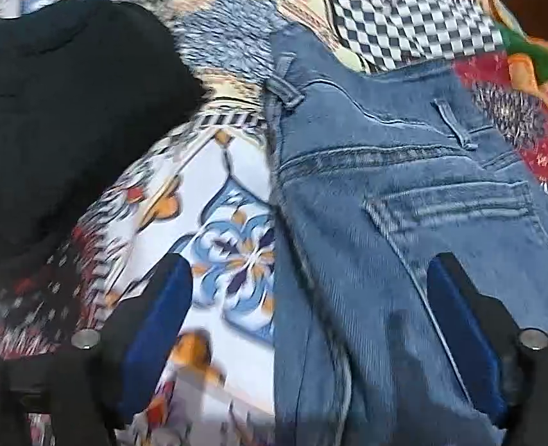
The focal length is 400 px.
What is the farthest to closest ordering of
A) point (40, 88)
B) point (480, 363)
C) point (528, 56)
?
1. point (528, 56)
2. point (40, 88)
3. point (480, 363)

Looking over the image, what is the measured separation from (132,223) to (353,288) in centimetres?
14.1

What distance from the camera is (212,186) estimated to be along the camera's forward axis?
23.9 centimetres

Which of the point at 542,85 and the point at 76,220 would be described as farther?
the point at 542,85

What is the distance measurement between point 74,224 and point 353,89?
0.773 ft

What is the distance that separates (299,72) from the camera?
0.724ft

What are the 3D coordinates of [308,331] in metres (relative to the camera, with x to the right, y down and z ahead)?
(0.015, 0.051, 0.179)

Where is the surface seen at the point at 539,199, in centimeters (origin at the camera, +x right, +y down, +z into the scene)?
(17.6, -0.9, 22.0)

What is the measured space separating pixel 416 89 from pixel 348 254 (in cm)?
16.5

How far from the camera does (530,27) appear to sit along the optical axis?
1412 mm

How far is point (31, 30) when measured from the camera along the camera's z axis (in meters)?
0.36

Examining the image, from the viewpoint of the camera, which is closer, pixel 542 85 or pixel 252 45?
pixel 252 45

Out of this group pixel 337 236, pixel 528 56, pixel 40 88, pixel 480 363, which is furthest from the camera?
pixel 528 56

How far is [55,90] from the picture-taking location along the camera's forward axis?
12.62 inches

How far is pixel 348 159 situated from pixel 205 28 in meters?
0.23

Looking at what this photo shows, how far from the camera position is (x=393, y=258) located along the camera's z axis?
17.0 cm

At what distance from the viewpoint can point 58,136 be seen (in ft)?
0.94

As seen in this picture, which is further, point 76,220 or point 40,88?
point 40,88

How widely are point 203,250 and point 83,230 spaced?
11.1 centimetres

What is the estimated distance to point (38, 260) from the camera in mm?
291

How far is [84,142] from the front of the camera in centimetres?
27.8

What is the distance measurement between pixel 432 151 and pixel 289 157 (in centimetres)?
8.1

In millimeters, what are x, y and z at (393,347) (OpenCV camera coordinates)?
(48, 53, 153)
